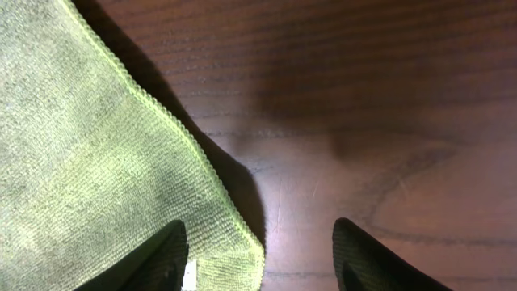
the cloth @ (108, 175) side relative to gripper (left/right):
left
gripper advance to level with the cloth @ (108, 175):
3.9 cm
